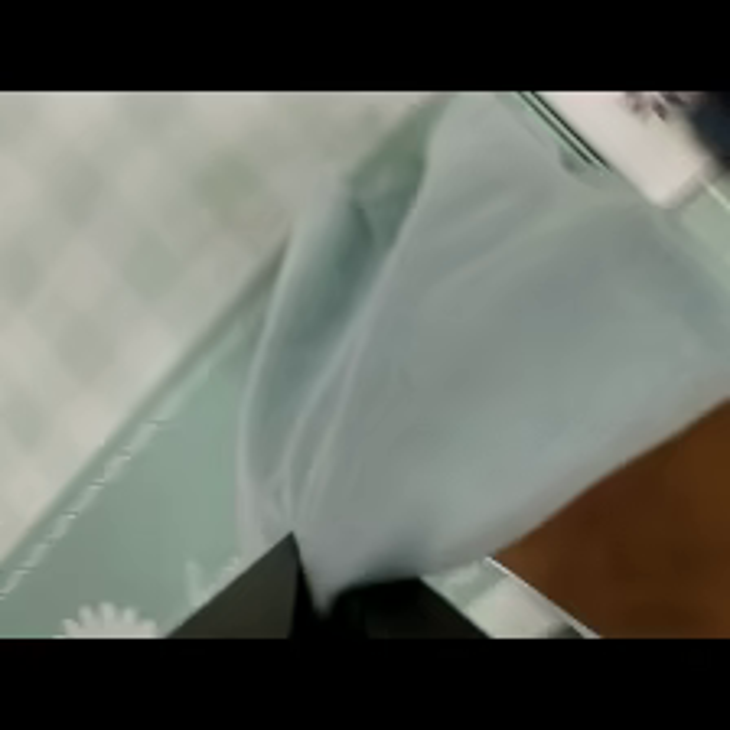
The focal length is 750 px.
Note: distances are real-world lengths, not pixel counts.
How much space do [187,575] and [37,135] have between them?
352mm

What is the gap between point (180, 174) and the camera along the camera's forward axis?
532 mm

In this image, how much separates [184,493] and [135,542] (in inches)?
2.39

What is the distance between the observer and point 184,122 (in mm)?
525

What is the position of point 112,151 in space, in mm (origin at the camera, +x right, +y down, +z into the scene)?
(-149, -186, 546)

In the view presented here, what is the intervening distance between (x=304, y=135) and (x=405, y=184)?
0.256ft

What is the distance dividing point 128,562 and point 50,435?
118 mm

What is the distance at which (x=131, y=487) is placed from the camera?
57.7 centimetres

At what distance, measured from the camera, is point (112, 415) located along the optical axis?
0.573m

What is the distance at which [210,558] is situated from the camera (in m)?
0.566

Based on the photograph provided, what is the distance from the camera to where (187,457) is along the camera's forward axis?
1.836 feet

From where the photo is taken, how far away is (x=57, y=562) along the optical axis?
0.606 m

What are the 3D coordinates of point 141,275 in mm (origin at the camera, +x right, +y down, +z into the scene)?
(-129, -96, 550)

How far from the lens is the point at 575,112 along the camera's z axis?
0.446 meters

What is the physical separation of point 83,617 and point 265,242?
0.336m

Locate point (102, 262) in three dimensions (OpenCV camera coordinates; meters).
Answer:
(-0.160, -0.107, 0.559)

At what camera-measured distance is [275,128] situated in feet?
1.660

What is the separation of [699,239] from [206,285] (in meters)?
0.317
